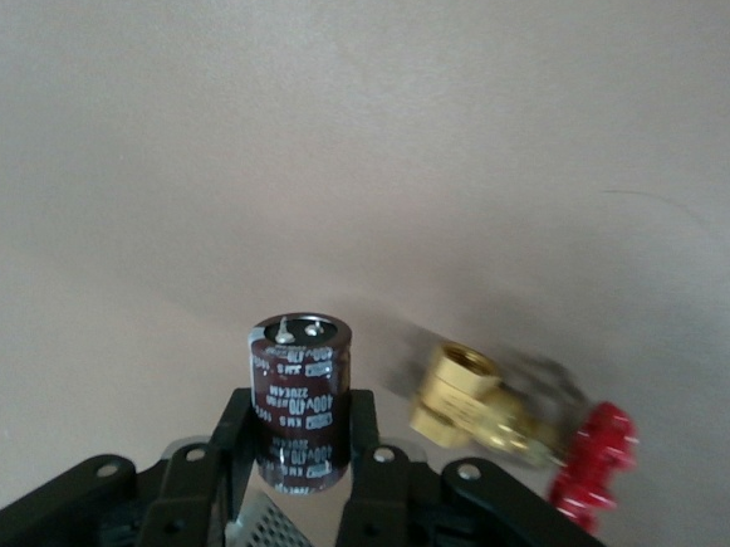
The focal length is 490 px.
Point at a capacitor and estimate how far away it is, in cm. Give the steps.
Position in the image: (298, 348)
Edges: (300, 313), (300, 493)
Apparent size = 493 - 313 = 180 px
Real size ≈ 5.4 cm
Distance from the camera = focal length · real size / apparent size = 490 · 5.4 / 180 = 14.7 cm
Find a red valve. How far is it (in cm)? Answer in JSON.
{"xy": [602, 443], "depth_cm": 15.9}
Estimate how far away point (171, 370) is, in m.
0.24
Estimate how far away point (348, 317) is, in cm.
21.4
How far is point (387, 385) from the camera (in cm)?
21.5
